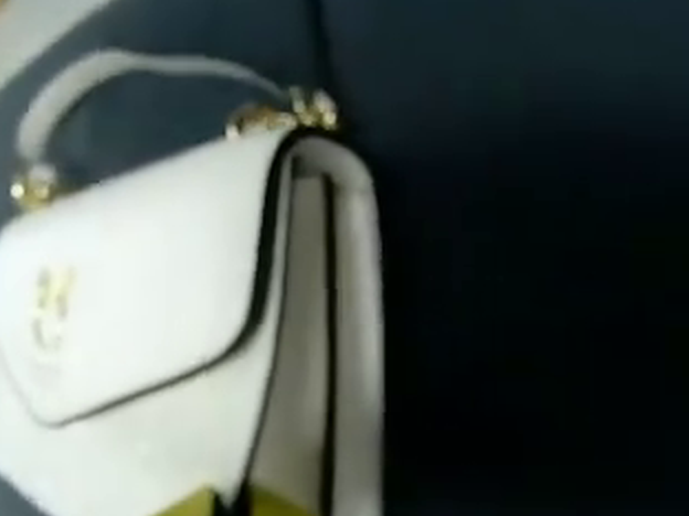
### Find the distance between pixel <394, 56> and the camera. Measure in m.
0.160 m.

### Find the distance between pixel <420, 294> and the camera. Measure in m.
0.152 m.

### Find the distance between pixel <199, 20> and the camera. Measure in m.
0.202 m.

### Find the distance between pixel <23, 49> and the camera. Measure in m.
1.716 m.

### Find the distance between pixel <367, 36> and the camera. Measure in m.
0.164 m.

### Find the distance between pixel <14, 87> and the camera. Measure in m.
0.292 m.

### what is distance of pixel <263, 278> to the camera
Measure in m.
0.113 m.

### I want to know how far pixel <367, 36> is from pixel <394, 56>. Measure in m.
0.014 m.

